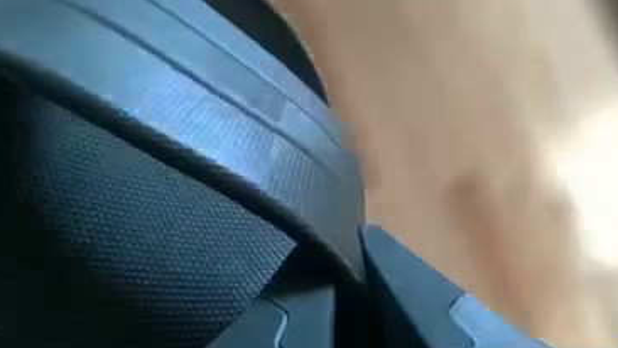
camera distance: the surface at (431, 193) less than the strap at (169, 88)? no
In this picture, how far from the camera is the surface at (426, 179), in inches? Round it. 16 in
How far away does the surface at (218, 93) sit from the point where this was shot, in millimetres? 92 mm
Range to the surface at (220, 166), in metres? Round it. 0.08 m
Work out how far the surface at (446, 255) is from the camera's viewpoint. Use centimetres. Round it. 40 cm
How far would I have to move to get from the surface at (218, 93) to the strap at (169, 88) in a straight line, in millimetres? 10 mm
